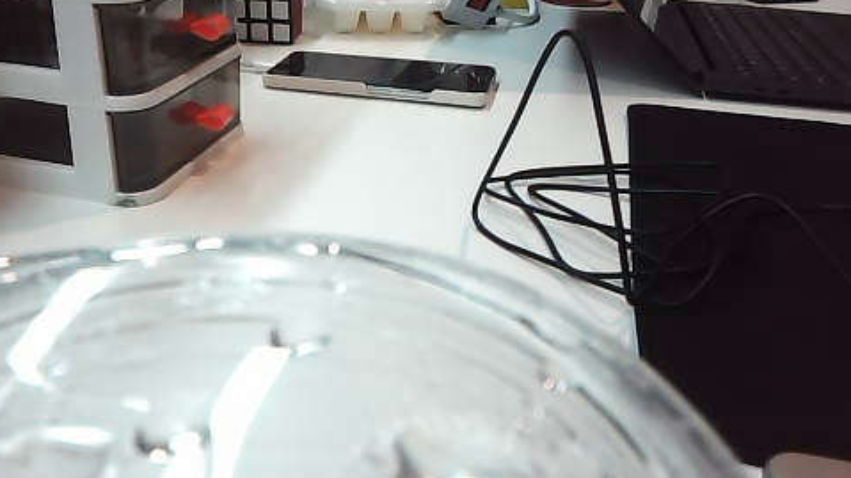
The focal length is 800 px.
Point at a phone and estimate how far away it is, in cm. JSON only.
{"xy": [421, 80], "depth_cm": 57.5}
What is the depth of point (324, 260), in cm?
35.6
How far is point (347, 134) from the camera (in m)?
0.50
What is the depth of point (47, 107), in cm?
39.5
